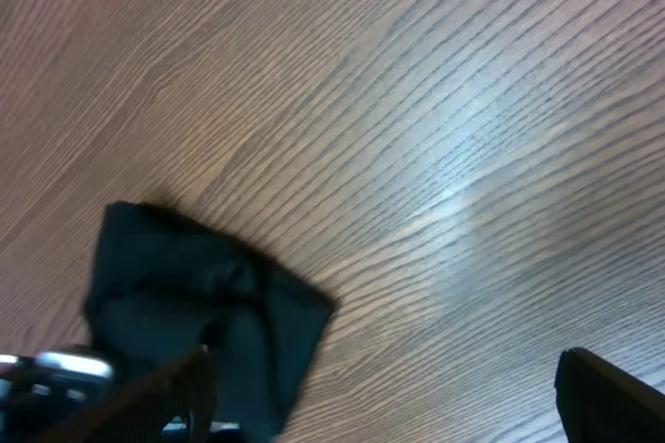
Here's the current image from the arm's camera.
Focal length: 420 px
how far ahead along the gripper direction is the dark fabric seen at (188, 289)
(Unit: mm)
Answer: Around 216mm to go.
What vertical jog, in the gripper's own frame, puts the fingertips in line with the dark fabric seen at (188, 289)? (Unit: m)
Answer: Move the gripper 0.127m down.
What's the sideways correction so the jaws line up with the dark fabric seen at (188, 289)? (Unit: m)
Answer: Approximately 0.166m left.
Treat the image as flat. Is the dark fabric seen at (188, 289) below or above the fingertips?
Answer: In the image, the dark fabric seen at (188, 289) is above the fingertips.
